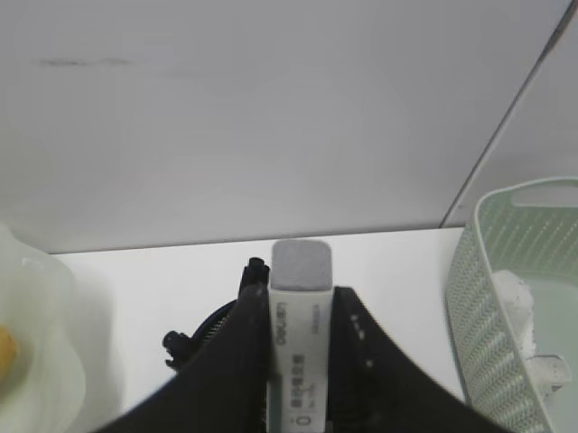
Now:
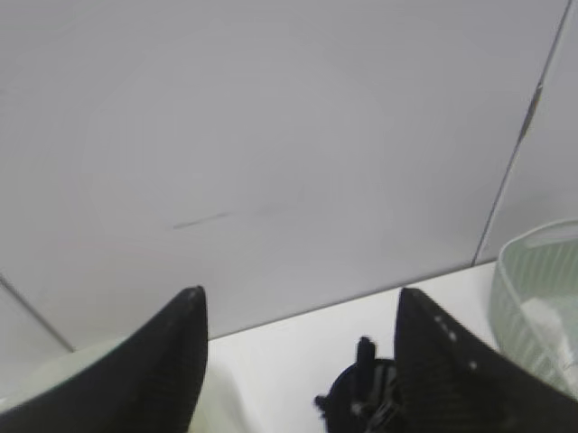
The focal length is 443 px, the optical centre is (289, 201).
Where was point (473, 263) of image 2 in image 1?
[441, 225]
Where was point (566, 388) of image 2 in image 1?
[528, 379]
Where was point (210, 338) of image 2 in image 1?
[101, 248]
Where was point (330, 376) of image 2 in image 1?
hidden
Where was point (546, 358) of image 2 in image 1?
[508, 337]
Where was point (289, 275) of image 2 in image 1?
[208, 183]
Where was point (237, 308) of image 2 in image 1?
[136, 214]
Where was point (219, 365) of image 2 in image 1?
[97, 278]
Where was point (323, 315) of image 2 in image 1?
[248, 247]
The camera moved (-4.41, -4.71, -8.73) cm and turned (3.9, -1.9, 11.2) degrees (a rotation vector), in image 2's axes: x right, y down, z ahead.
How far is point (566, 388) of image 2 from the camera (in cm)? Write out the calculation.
In image 1: (528, 379)
Lens distortion: small
Corrected for the turn = (528, 379) rotated by (-3.9, 1.9, -11.2) degrees = (589, 364)
Parallax in y = 364 - 388 = -24 px
Pixels from centre = 364 - 201 = 163 px
Depth = (focal length × move down - pixels from centre × move ahead) / parallax = (443 × (-4.71) - 163 × (-8.73)) / (-24) = (-2086.53 - (-1422.99)) / (-24) = -663.54 / (-24) = 27.6 cm
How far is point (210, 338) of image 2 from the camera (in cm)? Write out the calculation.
In image 1: (101, 248)
Lens distortion: small
Corrected for the turn = (101, 248) rotated by (-3.9, 1.9, -11.2) degrees = (131, 312)
Parallax in x = 131 - 210 = -79 px
Pixels from centre = 131 - 289 = -158 px
Depth = (focal length × move right - pixels from centre × move ahead) / parallax = (443 × (-4.41) - (-158) × (-8.73)) / (-79) = (-1953.63 - 1379.34) / (-79) = -3332.97 / (-79) = 42.2 cm
